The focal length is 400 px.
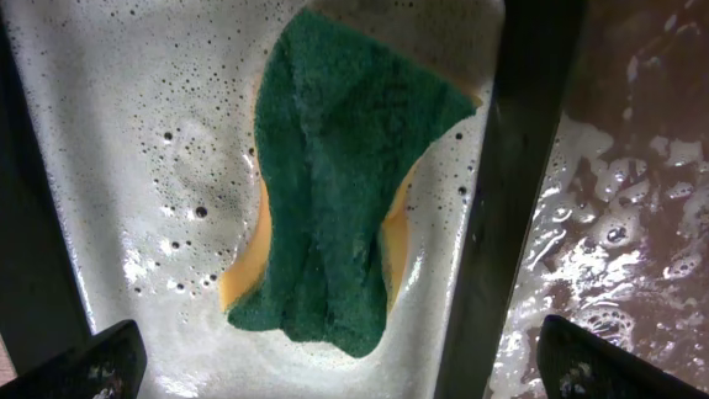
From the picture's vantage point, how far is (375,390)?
21.5 cm

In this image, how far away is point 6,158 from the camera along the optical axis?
0.485 ft

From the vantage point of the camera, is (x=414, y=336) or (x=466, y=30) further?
(x=414, y=336)

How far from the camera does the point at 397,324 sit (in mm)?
197

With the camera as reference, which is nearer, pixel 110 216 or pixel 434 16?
pixel 434 16

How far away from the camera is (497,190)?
0.17 m

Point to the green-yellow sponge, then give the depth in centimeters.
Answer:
[337, 186], 13.3 centimeters

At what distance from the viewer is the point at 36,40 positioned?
0.462 feet

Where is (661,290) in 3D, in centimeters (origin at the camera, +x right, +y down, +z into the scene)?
(14.7, 4.4, 19.4)

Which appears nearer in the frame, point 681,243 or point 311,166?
point 311,166

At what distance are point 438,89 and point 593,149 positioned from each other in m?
0.08

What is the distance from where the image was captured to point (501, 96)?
153 millimetres

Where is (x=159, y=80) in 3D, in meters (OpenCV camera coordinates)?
(-0.073, -0.045, 0.148)

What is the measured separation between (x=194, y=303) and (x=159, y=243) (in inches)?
1.37

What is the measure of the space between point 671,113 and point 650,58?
0.084 feet

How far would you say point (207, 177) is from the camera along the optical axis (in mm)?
164

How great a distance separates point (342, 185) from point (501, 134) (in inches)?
2.74

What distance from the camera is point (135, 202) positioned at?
0.548 ft
